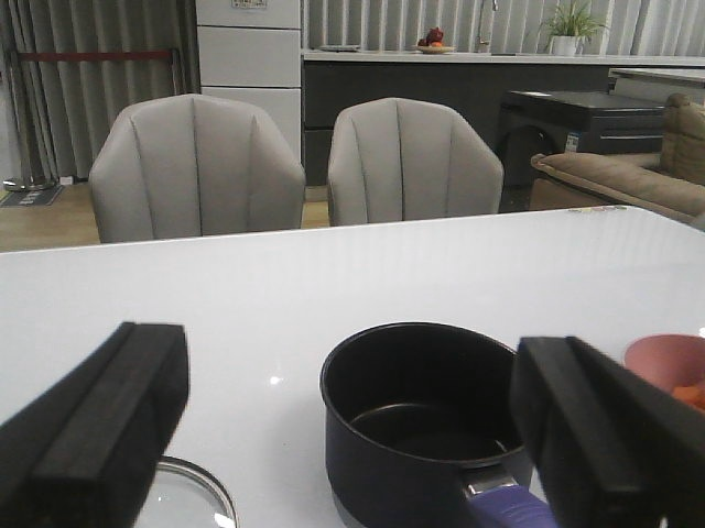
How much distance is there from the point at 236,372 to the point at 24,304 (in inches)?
12.14

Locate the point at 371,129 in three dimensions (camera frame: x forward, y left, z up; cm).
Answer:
(135.1, -4.6, 27.6)

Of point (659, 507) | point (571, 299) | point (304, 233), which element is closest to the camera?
point (659, 507)

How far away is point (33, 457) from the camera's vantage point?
6.9cm

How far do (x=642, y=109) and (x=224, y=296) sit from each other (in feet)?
5.787

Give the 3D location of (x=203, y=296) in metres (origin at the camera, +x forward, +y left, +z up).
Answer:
(0.702, 0.195, -0.074)

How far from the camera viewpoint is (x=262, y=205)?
4.170 ft

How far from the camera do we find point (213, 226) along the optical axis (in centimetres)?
129.7

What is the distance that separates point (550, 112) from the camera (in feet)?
6.669

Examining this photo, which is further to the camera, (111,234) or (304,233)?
(111,234)

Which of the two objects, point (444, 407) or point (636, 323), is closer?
point (444, 407)

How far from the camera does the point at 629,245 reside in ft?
2.985

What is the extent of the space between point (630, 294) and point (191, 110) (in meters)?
0.989

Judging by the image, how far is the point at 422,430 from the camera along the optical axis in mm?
483

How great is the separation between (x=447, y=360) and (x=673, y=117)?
1.721m

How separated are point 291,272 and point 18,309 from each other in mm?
338

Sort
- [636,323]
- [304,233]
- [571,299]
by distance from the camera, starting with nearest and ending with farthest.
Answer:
1. [636,323]
2. [571,299]
3. [304,233]

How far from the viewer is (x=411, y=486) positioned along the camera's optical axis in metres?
0.344

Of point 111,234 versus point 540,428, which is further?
point 111,234

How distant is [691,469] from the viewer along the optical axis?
0.067 metres

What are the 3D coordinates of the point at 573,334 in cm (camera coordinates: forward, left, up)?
(64.4, -26.0, -11.3)

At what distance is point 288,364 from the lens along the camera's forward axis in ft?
1.865

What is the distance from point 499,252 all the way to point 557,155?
3.548ft
